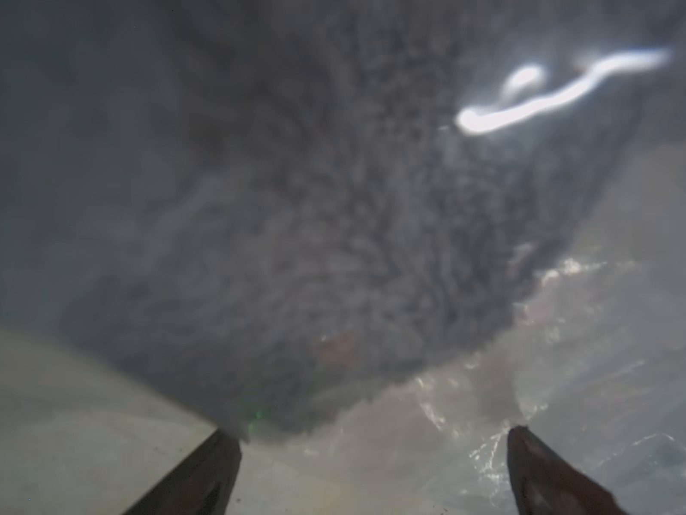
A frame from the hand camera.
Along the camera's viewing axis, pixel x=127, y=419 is 4.4 inches out.
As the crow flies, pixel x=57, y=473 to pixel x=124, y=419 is 1.1 inches.
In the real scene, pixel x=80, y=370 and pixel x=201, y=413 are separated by 1.7 inches, point to point.
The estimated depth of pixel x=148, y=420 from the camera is 4.5 inches.
